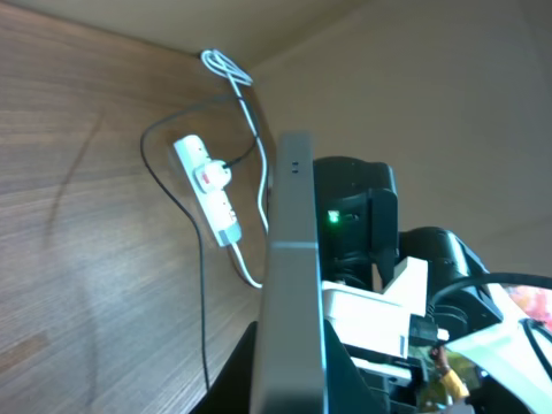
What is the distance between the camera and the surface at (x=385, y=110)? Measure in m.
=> The camera is 0.912 meters from the surface at (x=385, y=110).
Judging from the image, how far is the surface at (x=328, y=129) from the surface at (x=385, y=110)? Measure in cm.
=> Around 15.3 centimeters.
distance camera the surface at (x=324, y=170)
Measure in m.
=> Depth: 0.246 meters.
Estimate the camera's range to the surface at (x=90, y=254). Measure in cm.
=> 44.3 centimeters.
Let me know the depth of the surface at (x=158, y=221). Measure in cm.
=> The camera is 55.6 centimeters from the surface at (x=158, y=221).
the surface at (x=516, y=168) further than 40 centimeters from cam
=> yes
